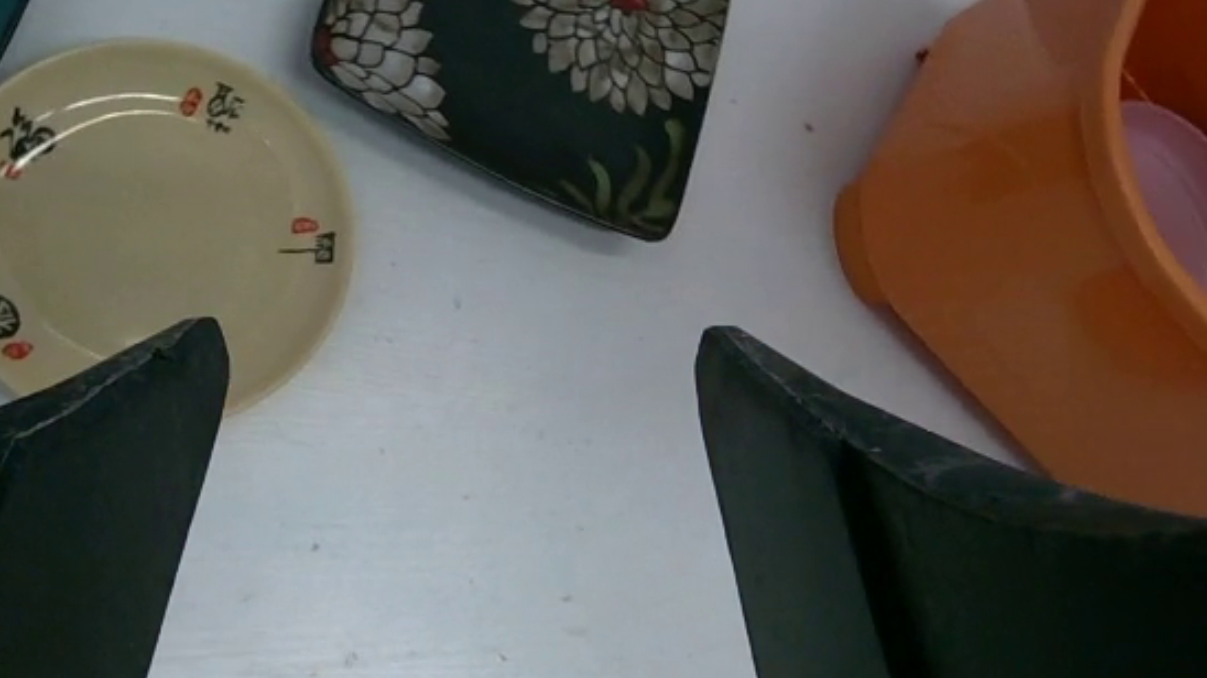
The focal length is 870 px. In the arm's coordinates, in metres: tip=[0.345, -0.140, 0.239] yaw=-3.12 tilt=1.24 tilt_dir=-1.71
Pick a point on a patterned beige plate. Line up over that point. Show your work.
Patterned beige plate: pixel (135, 188)
Where the gripper would land: (240, 445)
Error right in the image ≈ -0.051 m
Error up in the image ≈ 0.095 m
Image right, in the arm's axes = (cos(yaw), sin(yaw)) = (cos(-3.12), sin(-3.12)) = (-1.000, -0.022)
Image up, in the arm's axes = (-sin(yaw), cos(yaw)) = (0.022, -1.000)
Move = error right × image right + error up × image up = -0.051 × (-1.000, -0.022) + 0.095 × (0.022, -1.000) = (0.053, -0.094) m
Target = tip + move = (0.345, -0.140) + (0.053, -0.094) = (0.398, -0.234) m
Distance to move = √(0.053² + (-0.094)²) = 0.108 m
Lined up before moving (within 0.02 m)? 0.108 ≥ 0.02, so no
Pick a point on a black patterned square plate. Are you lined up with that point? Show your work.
Black patterned square plate: pixel (527, 5)
Where the gripper would land: (240, 445)
Error right in the image ≈ 0.115 m
Error up in the image ≈ 0.217 m
Image right, in the arm's axes = (cos(yaw), sin(yaw)) = (cos(-3.12), sin(-3.12)) = (-1.000, -0.022)
Image up, in the arm's axes = (-sin(yaw), cos(yaw)) = (0.022, -1.000)
Move = error right × image right + error up × image up = 0.115 × (-1.000, -0.022) + 0.217 × (0.022, -1.000) = (-0.110, -0.220) m
Target = tip + move = (0.345, -0.140) + (-0.110, -0.220) = (0.235, -0.360) m
Distance to move = √((-0.110)² + (-0.220)²) = 0.246 m
Lined up (within 0.02 m)? 0.246 ≥ 0.02, so no
